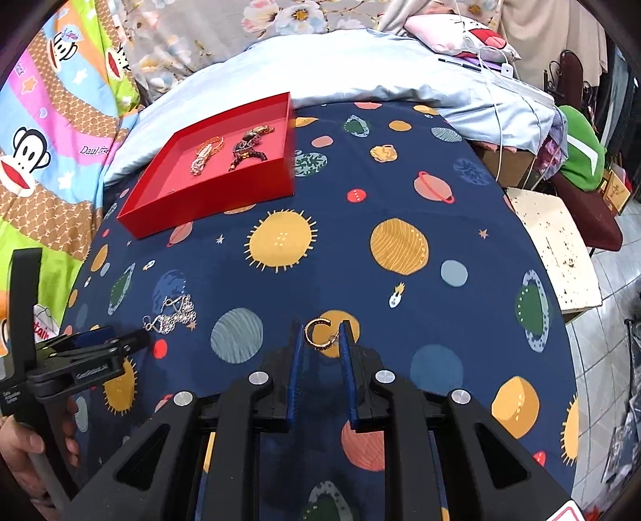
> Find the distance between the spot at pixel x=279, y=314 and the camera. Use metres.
Depth: 0.193 metres.
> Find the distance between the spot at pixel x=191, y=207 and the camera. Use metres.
Depth: 0.253 metres.
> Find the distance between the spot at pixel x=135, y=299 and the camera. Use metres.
Depth: 0.230 metres.
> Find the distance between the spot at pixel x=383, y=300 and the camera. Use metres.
Depth: 0.183 metres.
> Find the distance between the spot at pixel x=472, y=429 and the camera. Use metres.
Depth: 0.050 metres.
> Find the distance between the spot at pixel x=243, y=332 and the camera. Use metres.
Depth: 0.189 metres.
